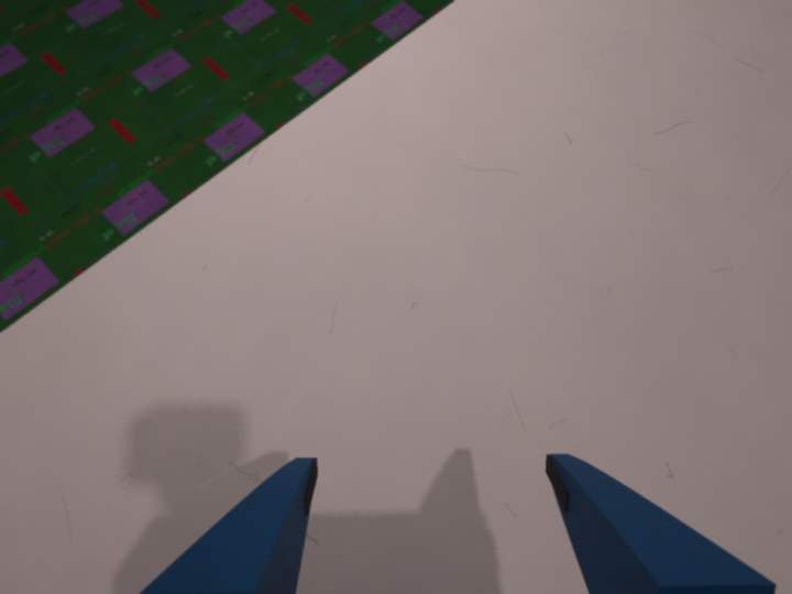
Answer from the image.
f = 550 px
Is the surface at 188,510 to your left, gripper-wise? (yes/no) Yes
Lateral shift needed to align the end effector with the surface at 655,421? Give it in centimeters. 11.2 cm right
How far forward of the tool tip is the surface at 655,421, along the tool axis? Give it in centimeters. 8.5 cm
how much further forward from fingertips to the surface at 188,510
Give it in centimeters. 5.2 cm
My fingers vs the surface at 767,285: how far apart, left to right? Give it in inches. 7.3 in right
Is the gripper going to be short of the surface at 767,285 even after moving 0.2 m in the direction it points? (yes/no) No
